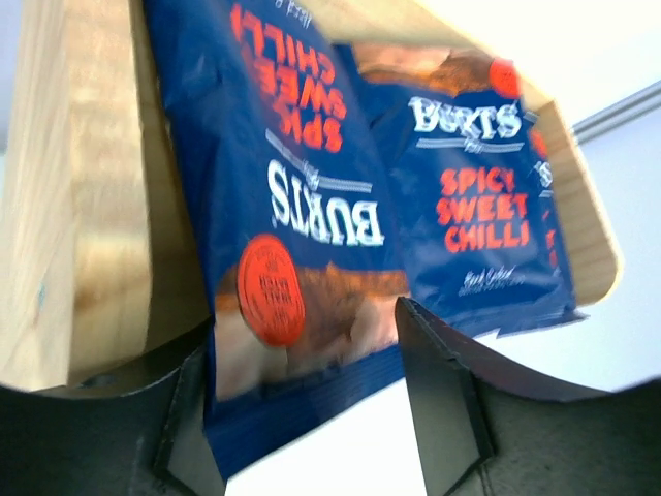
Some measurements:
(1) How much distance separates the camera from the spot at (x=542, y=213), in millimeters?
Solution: It's roughly 251 mm from the lens.
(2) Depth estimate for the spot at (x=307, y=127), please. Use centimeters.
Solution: The depth is 16.5 cm.
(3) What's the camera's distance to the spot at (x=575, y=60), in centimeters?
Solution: I'd estimate 54.7 cm.
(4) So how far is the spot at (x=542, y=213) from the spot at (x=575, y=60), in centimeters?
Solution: Approximately 43.0 cm.
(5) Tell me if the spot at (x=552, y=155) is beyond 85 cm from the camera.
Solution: No.
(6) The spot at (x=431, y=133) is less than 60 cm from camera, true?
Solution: Yes.
